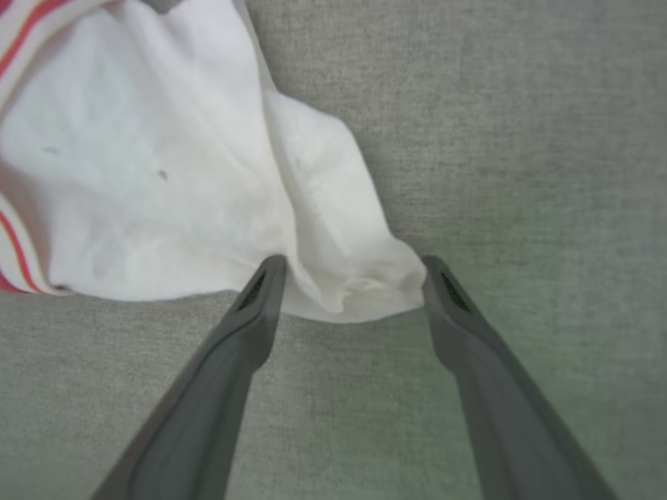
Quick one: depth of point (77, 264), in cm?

Roughly 11.7 centimetres

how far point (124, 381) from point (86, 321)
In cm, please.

Roughly 2.7 centimetres

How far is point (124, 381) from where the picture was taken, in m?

Roughly 0.129 metres

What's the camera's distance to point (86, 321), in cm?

Roughly 13.0 centimetres

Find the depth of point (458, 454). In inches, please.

Roughly 4.2 inches

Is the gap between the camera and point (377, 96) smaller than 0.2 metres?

Yes

